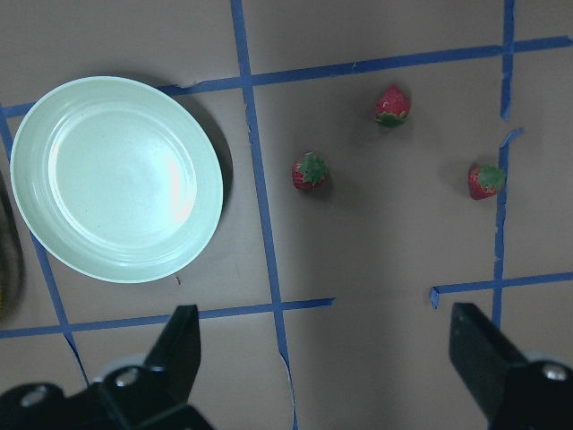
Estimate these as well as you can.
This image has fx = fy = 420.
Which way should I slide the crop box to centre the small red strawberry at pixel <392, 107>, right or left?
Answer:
Right.
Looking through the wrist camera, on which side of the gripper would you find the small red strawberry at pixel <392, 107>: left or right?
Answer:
Right.
